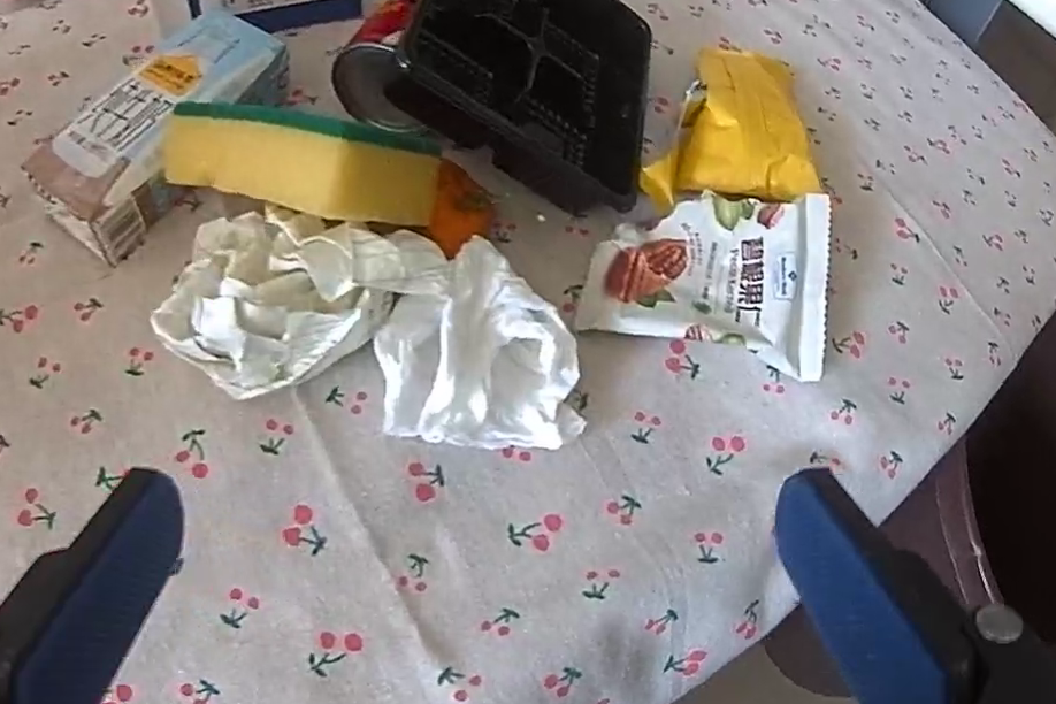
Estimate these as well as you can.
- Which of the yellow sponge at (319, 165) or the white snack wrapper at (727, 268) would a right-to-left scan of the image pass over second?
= the yellow sponge
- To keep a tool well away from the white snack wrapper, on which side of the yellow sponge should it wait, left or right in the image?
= left
